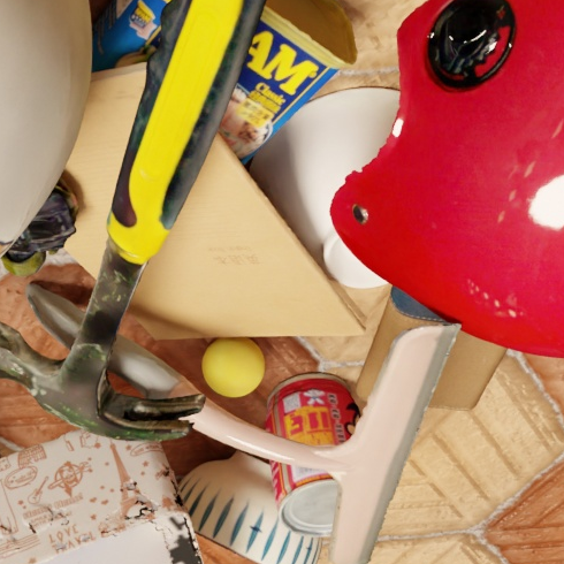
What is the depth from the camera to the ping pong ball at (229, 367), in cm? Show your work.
Edge pixels: (201, 367), (265, 367)
Real size parallel to the image plane ≈ 4.1 cm
Apparent size = 265 - 201 = 64 px
Focal length ≈ 1060 px
Distance from the camera = focal length * real size / apparent size = 1060 * 4.1 / 64 = 67.9 cm
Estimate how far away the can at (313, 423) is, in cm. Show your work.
Edge pixels: (328, 373), (292, 530)
Real size parallel to the image plane ≈ 10.8 cm
Apparent size = sqrt((328 - 292)^2 + (530 - 373)^2) = 161 px
Distance from the camera = focal length * real size / apparent size = 1060 * 10.8 / 161 = 71.1 cm
